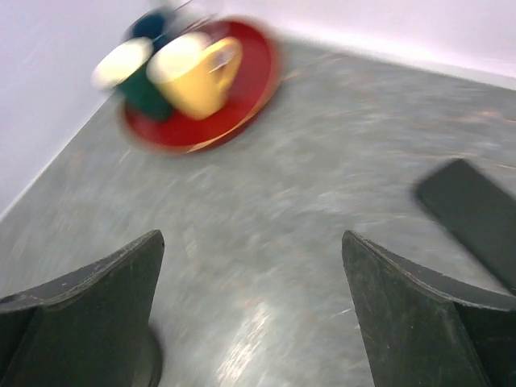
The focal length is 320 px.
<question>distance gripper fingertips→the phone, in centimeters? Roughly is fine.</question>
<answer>I estimate 30cm.</answer>
